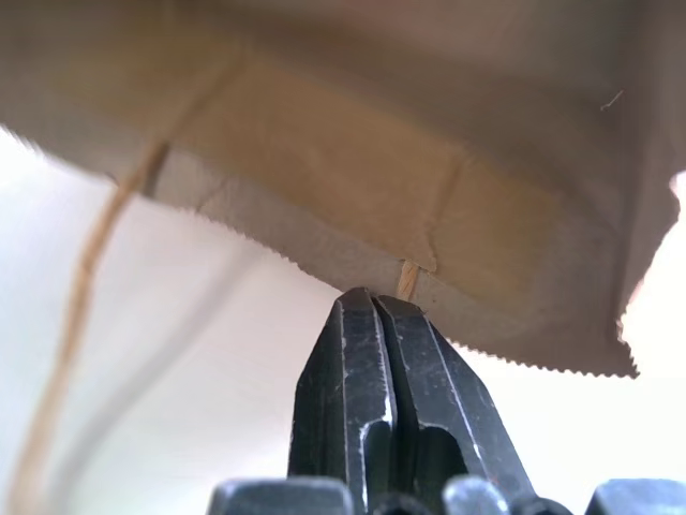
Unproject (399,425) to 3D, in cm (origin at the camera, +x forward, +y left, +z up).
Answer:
(6.3, -0.9, -2.5)

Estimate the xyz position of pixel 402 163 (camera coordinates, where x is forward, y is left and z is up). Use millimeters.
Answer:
(126, -20, 28)

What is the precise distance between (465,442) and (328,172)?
0.086 m

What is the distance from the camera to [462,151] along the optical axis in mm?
128

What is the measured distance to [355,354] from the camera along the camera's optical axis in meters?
0.067

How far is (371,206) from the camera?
11.9cm

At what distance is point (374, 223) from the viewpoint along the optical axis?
0.384 ft

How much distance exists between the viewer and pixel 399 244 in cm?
11.4

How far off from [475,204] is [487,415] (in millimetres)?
73

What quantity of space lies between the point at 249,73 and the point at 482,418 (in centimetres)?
12.1

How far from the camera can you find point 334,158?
0.412 ft

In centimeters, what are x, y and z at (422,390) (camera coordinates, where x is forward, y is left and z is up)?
(6.2, -1.3, -2.0)

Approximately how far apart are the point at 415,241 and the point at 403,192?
0.016 metres

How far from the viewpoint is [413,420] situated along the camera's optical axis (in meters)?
0.060

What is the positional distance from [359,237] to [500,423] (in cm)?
6.4

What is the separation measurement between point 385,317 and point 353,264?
0.117 feet

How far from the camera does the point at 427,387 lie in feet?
0.206

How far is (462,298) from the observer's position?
108 mm
